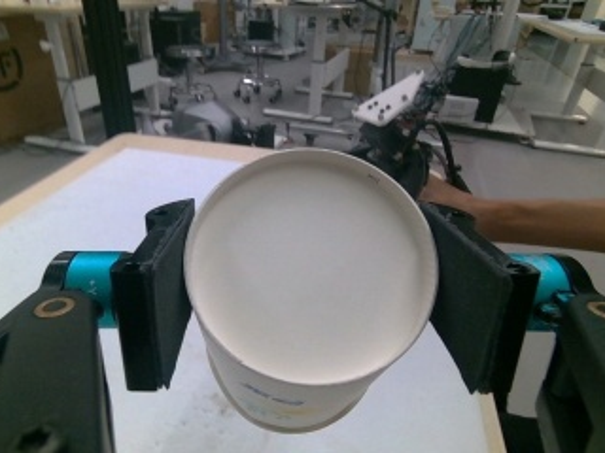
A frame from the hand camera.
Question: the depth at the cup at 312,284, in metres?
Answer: 0.08 m

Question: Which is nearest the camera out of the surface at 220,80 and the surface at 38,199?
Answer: the surface at 38,199

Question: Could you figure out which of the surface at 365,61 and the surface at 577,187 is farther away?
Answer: the surface at 365,61

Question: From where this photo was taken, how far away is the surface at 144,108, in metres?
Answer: 2.68 m

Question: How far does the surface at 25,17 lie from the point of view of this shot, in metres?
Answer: 2.03 m

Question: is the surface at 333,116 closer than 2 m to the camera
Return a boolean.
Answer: false

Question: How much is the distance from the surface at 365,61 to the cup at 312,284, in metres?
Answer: 3.42 m

